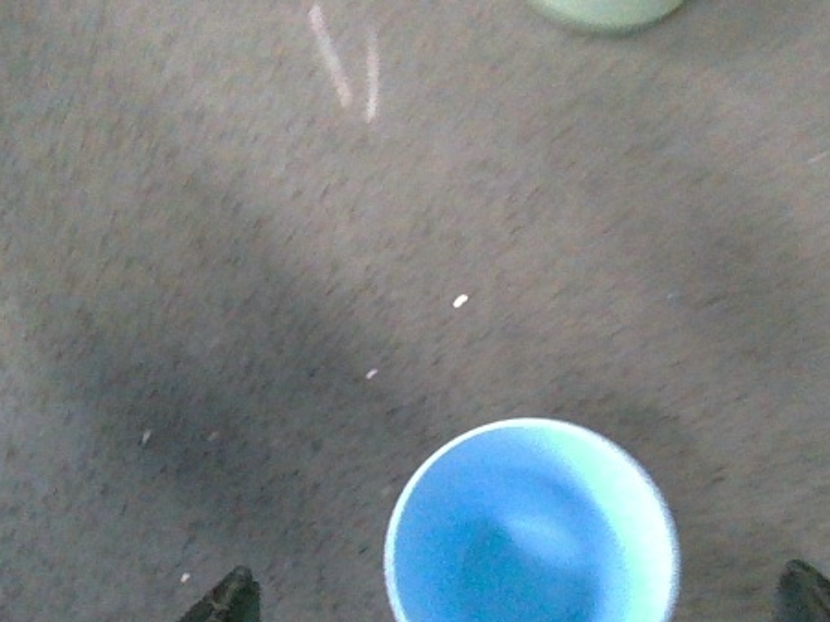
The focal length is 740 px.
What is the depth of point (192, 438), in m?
0.297
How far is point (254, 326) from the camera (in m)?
0.312
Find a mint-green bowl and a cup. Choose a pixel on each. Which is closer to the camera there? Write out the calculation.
Mint-green bowl: at (611, 2), depth ≈ 34.6 cm
Cup: at (534, 549), depth ≈ 27.9 cm
Comparison: 27.9 < 34.6
Answer: cup
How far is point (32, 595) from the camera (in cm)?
27.8
